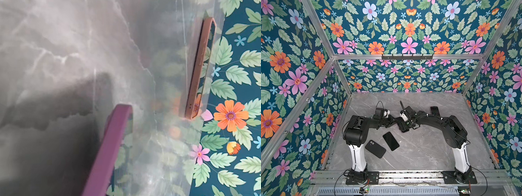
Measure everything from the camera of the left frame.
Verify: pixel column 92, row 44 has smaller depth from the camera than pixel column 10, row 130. No.
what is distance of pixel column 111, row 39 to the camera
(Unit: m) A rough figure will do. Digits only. 0.12
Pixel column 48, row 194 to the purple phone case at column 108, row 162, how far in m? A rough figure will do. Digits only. 0.03
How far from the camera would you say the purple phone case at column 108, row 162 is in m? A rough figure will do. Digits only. 0.09
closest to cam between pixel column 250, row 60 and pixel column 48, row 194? pixel column 48, row 194
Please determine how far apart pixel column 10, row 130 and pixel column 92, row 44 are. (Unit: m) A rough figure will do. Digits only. 0.05
